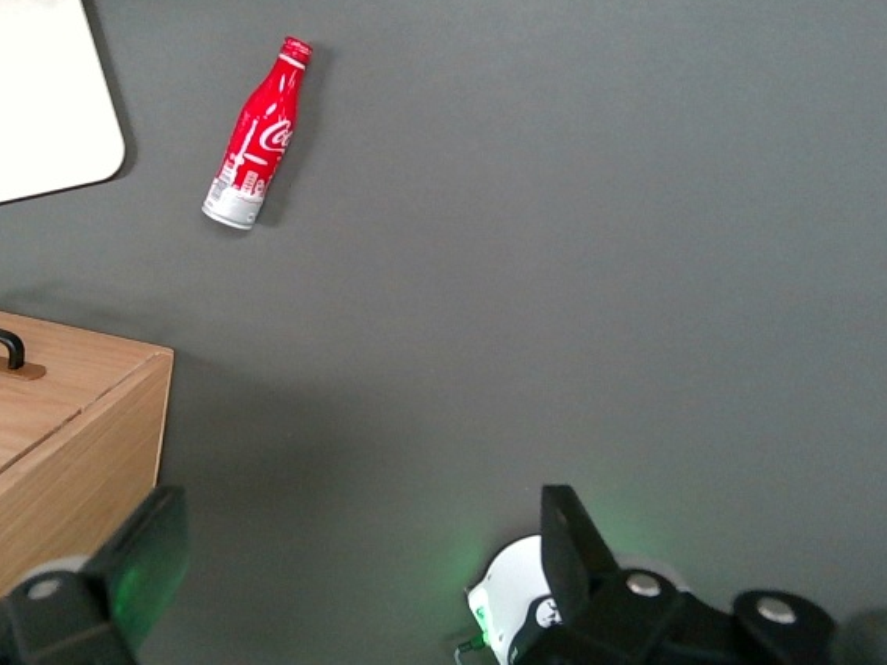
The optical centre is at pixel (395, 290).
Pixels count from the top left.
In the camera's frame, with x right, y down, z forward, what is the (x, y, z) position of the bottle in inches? (-4.7, -6.4, 22.3)
